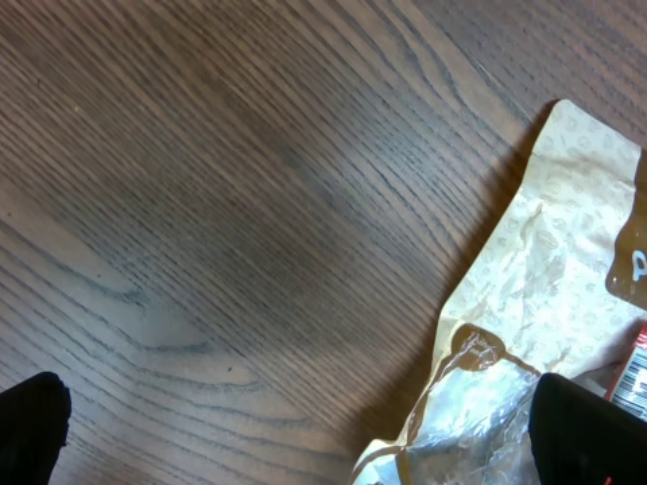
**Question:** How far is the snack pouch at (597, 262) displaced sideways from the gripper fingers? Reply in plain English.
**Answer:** In the left-right direction, the snack pouch at (597, 262) is displaced from the claw by 11.9 cm right.

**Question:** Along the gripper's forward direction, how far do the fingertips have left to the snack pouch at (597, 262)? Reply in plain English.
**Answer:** Measured along the approach axis, the fingertips are short of the snack pouch at (597, 262) by 7.7 cm.

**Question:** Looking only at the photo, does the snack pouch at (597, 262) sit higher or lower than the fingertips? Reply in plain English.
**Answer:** The snack pouch at (597, 262) is higher in the photo.

